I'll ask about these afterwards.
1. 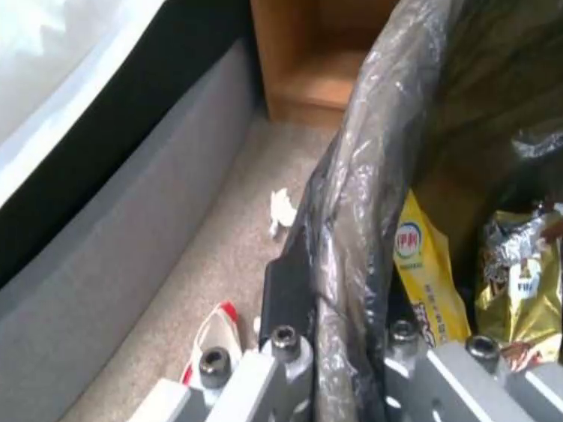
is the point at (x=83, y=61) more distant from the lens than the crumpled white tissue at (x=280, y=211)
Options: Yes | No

No

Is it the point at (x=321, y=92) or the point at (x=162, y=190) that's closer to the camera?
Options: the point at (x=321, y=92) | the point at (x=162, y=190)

the point at (x=162, y=190)

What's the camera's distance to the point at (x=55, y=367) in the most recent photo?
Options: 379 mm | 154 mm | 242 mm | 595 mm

595 mm

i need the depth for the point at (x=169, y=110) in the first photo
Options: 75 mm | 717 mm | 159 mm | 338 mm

717 mm

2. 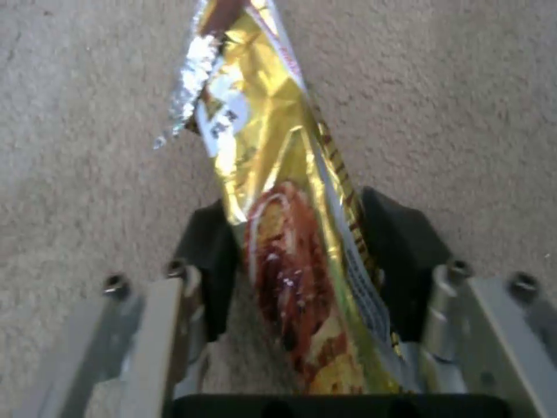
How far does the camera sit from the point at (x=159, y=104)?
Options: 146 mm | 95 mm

146 mm

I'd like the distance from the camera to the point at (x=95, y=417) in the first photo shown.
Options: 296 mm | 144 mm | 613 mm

613 mm

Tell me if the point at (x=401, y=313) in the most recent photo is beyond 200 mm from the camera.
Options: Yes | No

No

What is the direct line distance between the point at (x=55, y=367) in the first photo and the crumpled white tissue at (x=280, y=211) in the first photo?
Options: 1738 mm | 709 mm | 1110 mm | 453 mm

453 mm

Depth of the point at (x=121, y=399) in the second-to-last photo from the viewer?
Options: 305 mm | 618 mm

618 mm

